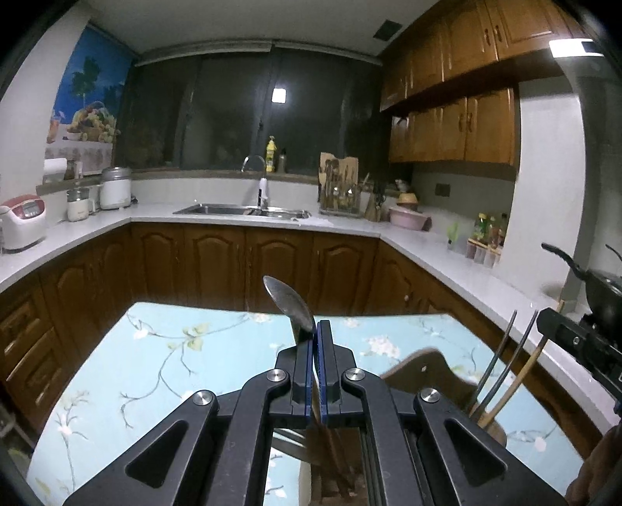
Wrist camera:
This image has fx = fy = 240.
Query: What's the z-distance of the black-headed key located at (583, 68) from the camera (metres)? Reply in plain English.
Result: I don't see a black-headed key.
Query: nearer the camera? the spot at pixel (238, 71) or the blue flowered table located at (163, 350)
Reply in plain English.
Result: The blue flowered table located at (163, 350), by the look of it.
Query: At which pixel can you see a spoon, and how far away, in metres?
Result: (290, 302), 0.10 m
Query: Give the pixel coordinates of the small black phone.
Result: I don't see a small black phone.
